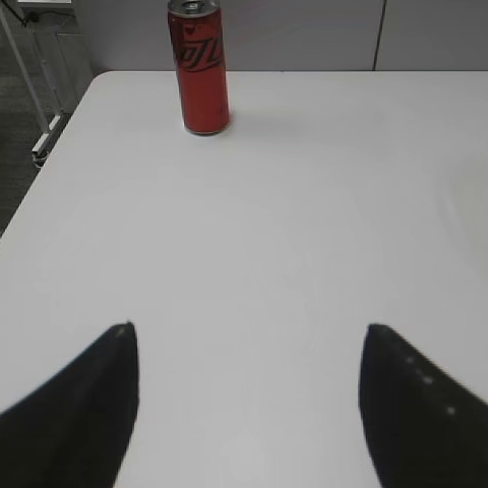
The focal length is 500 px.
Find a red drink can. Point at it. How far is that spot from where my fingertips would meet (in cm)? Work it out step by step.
Where the fingertips would meet: pixel (248, 364), depth: about 12.0 cm
Red drink can: pixel (198, 66), depth: about 50.7 cm
Forward = object depth - fingertip depth = 50.7 - 12.0 = 38.7 cm
Right of the fingertips: about -4.4 cm
Down from the fingertips: about -19.8 cm
Straight-line distance = sqrt(forward^2 + right^2 + down^2) = sqrt(38.7^2 + (-4.4)^2 + (-19.8)^2) = 43.7 cm
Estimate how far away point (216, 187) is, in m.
0.508
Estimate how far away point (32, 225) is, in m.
0.475
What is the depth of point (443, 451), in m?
0.074
